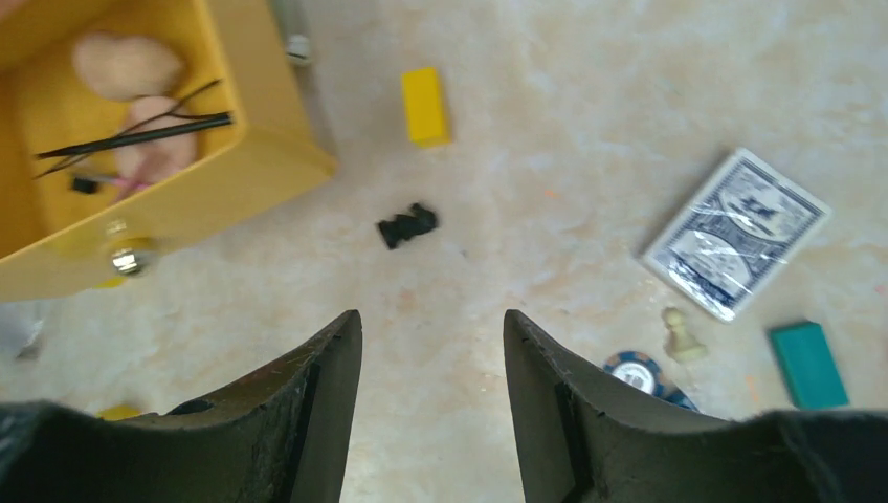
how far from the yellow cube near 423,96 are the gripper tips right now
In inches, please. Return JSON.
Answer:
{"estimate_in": 8.5}
